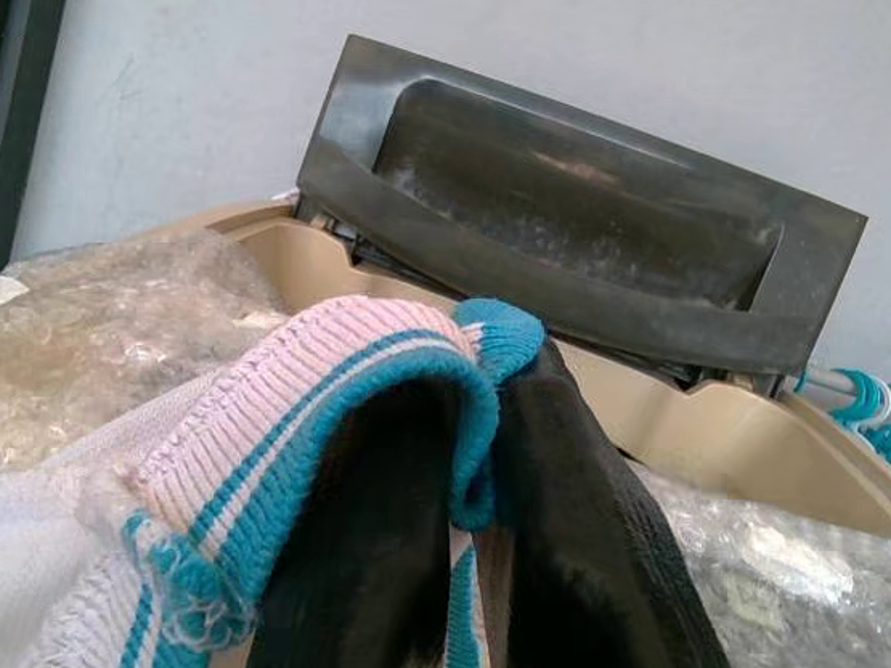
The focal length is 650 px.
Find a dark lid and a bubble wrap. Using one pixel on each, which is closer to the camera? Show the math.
Dark lid: at (647, 248), depth ≈ 55.1 cm
Bubble wrap: at (116, 323), depth ≈ 25.0 cm
Compare the depths: 25.0 < 55.1
Answer: bubble wrap
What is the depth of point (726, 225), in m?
0.537
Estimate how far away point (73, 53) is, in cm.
73.7
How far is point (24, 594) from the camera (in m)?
0.082
